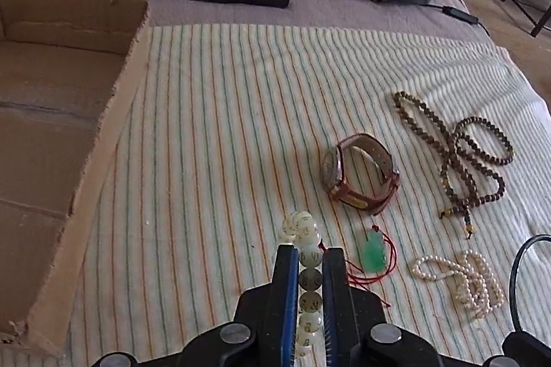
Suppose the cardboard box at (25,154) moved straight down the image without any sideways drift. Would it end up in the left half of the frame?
Yes
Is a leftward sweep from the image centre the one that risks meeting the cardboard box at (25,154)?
Yes
